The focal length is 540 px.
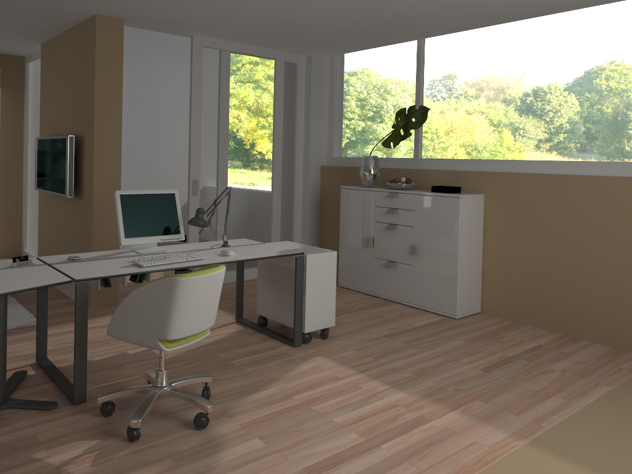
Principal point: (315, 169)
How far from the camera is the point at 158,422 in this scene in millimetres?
2797

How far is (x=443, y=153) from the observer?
545cm

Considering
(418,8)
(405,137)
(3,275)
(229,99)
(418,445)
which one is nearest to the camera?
(418,445)

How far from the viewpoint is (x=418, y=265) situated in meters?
5.08

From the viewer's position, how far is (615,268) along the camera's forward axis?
4.12 metres

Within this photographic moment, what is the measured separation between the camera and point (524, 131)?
15.7ft

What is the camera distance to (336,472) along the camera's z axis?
2387mm

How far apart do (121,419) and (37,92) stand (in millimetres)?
5093

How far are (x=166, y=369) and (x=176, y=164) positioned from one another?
234 inches

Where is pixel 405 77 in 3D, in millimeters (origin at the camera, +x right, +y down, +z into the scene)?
(958, -992, 5835)

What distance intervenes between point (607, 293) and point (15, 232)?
680cm

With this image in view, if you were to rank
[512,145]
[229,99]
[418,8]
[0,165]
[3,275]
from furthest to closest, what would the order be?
[0,165]
[229,99]
[512,145]
[418,8]
[3,275]

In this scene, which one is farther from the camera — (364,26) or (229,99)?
(229,99)

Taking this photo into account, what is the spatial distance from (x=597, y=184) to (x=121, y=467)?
3.75m

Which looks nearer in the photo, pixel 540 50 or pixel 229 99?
pixel 540 50

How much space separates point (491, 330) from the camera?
14.7 ft

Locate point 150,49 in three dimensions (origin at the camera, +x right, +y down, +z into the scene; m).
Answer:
(-2.50, -1.81, 8.20)

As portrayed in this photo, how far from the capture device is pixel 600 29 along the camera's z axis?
432cm

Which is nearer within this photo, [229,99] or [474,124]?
[474,124]

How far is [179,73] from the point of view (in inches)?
335

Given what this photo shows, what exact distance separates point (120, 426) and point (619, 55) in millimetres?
4254

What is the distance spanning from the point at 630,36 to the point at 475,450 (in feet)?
10.7

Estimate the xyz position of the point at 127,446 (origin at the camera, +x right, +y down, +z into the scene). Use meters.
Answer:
(-0.89, 1.30, 2.56)
